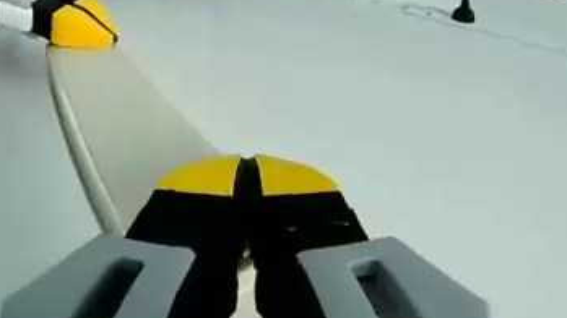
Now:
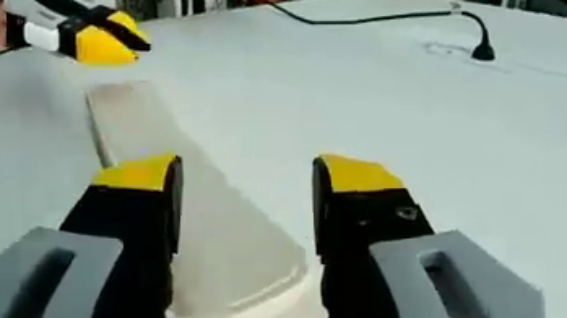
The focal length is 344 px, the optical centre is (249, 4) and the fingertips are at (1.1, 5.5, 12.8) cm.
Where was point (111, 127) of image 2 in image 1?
[76, 98]
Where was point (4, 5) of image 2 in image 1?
out of view
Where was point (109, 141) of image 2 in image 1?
[74, 112]
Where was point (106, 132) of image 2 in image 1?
[70, 101]
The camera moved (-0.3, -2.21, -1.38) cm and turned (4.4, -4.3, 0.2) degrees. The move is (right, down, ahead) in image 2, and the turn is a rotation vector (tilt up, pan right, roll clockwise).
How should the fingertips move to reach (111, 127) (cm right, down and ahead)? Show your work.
Match in image 1: (76, 98)
Lens distortion: too large to triangulate
Depth ≈ 21.6 cm
Right of the camera ≈ -9.7 cm
Down from the camera ≈ 8.7 cm
From the fingertips = (right, down, depth) - fingertips = (-9.7, 8.7, 21.6) - (1.1, 5.5, 12.8) = (-10.8, 3.2, 8.8) cm
Would closing now pinch that exact spot? no
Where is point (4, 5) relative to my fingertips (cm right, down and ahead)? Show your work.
Match in image 1: out of view, so can't triangulate
Depth ≈ 24.5 cm
Right of the camera ≈ -21.5 cm
Down from the camera ≈ 0.1 cm
From the fingertips = (right, down, depth) - fingertips = (-21.5, 0.1, 24.5) - (1.1, 5.5, 12.8) = (-22.6, -5.4, 11.7) cm
Would closing now pinch that exact spot? no
